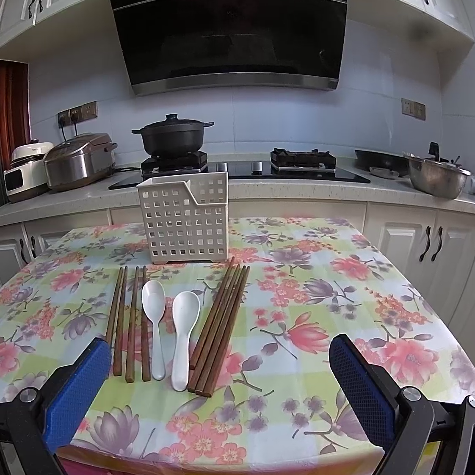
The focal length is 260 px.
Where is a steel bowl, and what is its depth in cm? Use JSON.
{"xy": [436, 179], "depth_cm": 54.9}
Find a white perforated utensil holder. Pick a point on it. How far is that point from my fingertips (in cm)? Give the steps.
Where the fingertips would meet: at (223, 339), depth ≈ 12.9 cm
White perforated utensil holder: at (182, 208), depth ≈ 41.4 cm
Forward = object depth − fingertip depth = 41.4 − 12.9 = 28.5 cm
Right of the fingertips ≈ -6.3 cm
Down from the fingertips ≈ -13.2 cm
Straight-line distance = √(forward² + right² + down²) = √(28.5² + (-6.3)² + (-13.2)²) = 32.0 cm
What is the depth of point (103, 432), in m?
0.186
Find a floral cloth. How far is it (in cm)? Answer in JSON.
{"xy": [277, 425], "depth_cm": 19.3}
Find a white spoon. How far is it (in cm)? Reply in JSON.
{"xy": [152, 294], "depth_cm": 34.8}
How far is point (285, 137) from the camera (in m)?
1.081
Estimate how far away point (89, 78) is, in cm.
94.5
